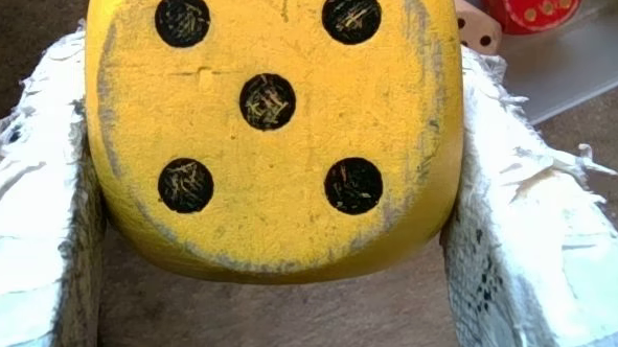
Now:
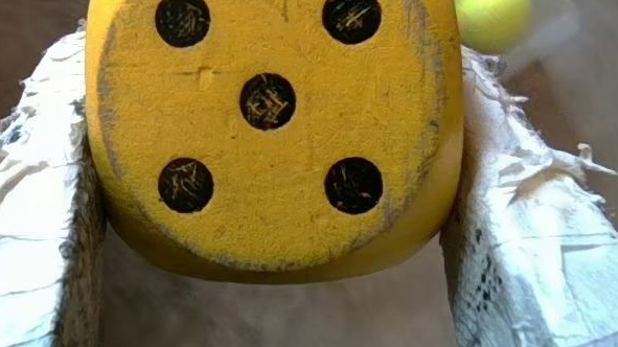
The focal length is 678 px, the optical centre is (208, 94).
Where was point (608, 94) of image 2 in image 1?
out of view
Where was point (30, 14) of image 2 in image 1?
out of view
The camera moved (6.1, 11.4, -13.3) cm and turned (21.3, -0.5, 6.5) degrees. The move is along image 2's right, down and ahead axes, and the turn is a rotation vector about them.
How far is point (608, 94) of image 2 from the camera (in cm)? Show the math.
Match in image 1: out of view, so can't triangulate
Depth by eye ≈ 60.4 cm
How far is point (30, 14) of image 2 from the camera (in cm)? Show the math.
Match in image 1: out of view, so can't triangulate
Depth by eye ≈ 60.9 cm
